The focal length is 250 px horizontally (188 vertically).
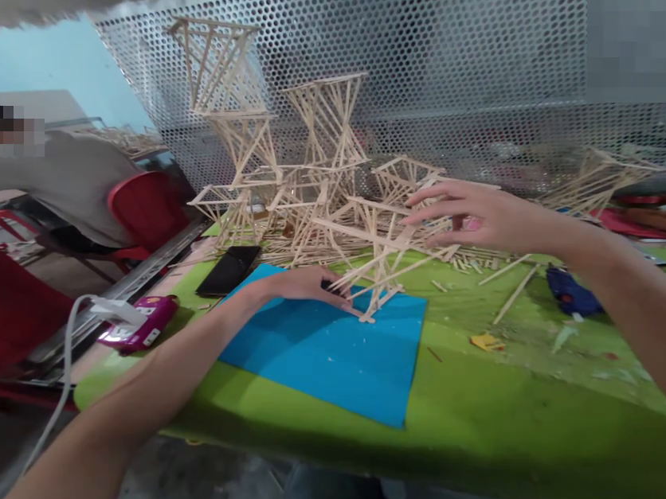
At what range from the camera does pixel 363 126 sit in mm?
584

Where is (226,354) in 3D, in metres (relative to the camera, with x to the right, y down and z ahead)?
(-0.138, 0.182, 0.314)

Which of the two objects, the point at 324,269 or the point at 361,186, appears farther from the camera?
the point at 361,186

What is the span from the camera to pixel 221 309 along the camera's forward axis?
1.034 ft

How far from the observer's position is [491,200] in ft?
0.803

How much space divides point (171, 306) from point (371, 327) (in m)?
0.312

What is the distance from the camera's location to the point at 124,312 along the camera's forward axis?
31.1 cm

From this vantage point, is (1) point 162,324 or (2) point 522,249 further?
(1) point 162,324

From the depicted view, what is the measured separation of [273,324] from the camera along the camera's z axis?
13.94 inches

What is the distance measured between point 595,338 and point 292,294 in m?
0.388

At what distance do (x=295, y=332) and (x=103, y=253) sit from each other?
150.5cm

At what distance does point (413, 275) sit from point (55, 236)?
6.343ft

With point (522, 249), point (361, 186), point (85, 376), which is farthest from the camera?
point (361, 186)

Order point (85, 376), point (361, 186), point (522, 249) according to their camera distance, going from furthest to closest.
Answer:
point (361, 186), point (85, 376), point (522, 249)

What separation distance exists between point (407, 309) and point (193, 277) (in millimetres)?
388

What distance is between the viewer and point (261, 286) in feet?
1.116

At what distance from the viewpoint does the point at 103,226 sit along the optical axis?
1.069 m

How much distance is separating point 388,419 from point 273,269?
1.072 ft

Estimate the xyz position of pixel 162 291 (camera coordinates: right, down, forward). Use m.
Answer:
(-0.312, 0.101, 0.440)

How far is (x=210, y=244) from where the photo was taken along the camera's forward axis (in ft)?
1.844

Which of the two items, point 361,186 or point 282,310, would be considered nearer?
point 282,310

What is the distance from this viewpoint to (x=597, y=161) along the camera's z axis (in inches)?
19.75

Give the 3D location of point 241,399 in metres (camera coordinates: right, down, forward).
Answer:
(-0.102, 0.223, 0.269)
